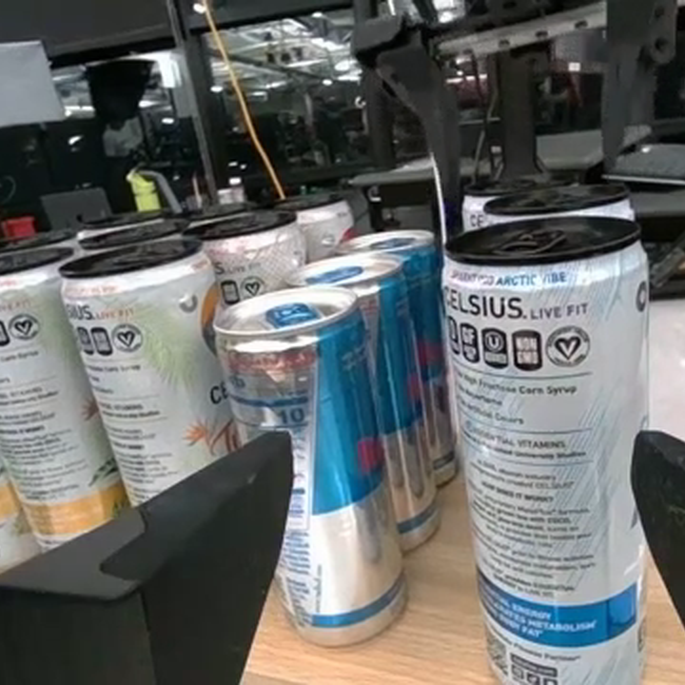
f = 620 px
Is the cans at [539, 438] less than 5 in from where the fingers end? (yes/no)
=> yes
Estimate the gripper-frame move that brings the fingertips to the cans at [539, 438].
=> right 1.1 in / down 1.0 in / forward 2.1 in
